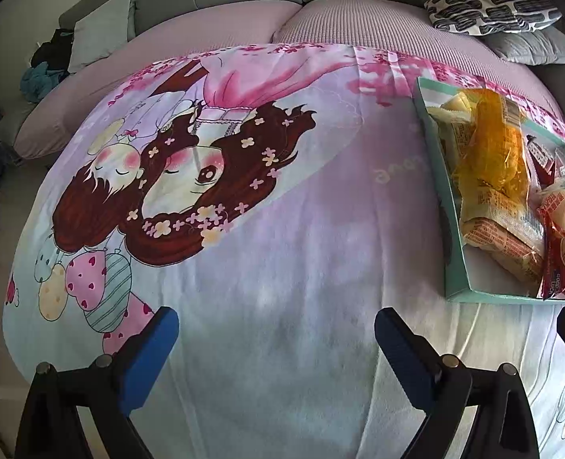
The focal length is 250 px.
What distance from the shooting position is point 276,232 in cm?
17.3

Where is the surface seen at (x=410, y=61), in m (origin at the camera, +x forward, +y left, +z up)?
(0.268, -0.195, 0.257)

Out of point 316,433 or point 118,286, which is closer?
point 316,433

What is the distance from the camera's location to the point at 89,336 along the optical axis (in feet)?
0.494

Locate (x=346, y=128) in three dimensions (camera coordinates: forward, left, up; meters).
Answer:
(0.209, -0.060, 0.094)

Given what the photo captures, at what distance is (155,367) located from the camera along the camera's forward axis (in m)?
0.075

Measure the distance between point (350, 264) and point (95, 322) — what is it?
0.215 metres

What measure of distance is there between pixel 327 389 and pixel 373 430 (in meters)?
0.043

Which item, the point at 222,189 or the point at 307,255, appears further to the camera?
the point at 222,189

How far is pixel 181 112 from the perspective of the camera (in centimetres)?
24.7

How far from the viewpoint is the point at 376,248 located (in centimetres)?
15.7

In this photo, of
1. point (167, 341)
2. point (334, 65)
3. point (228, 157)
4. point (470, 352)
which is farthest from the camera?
point (334, 65)

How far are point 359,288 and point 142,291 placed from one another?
6.25 inches

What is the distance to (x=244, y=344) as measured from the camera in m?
0.141

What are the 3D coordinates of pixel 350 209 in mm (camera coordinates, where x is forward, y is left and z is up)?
(172, -49, 14)

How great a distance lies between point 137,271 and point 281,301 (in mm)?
120

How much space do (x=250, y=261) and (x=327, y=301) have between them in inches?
2.32

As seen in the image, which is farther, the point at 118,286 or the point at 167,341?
the point at 118,286

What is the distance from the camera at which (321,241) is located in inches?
6.51

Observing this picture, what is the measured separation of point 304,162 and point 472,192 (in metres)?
0.135

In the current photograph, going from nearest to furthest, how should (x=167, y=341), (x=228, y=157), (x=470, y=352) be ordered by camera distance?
(x=167, y=341) → (x=470, y=352) → (x=228, y=157)

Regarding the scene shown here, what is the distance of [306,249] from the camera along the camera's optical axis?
0.164 m

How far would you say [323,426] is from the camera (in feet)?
0.362
